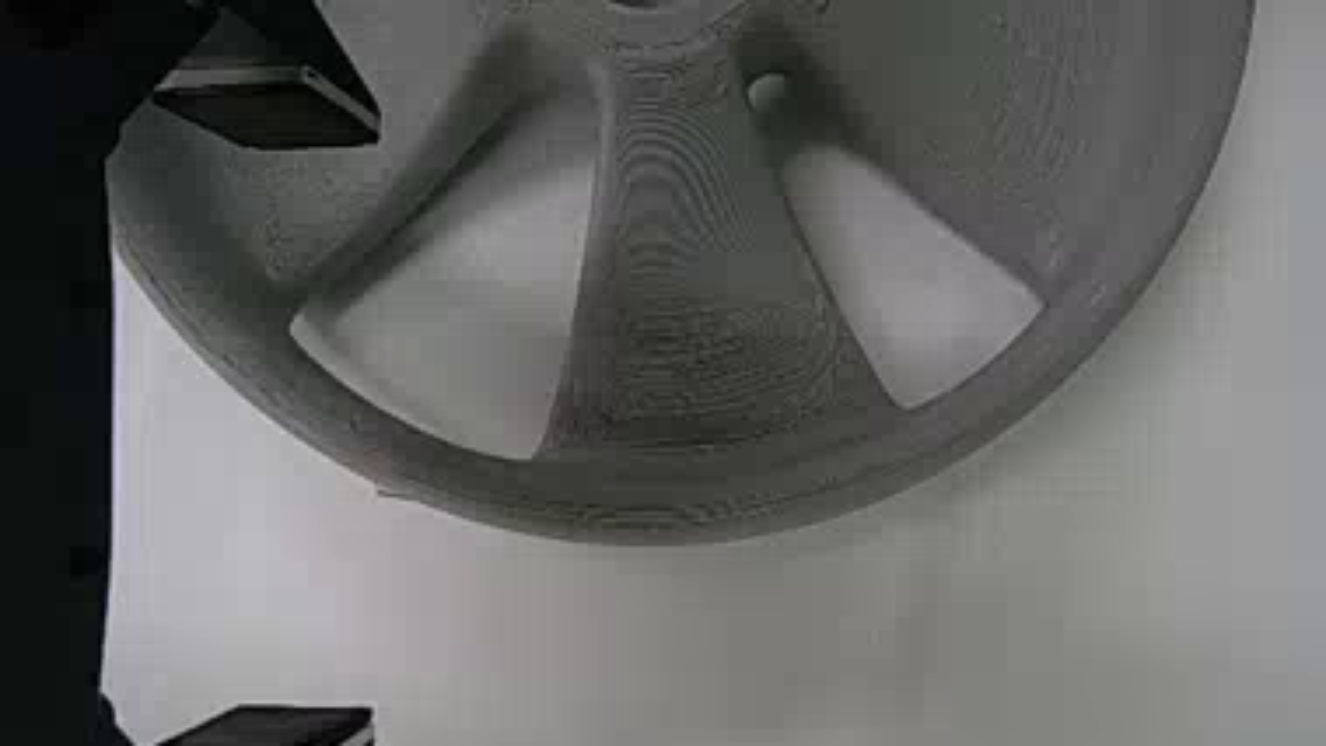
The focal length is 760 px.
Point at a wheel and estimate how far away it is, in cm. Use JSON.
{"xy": [1037, 110], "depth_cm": 19.9}
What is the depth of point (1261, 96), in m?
0.23
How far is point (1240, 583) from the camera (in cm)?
21.9
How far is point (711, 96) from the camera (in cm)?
19.8
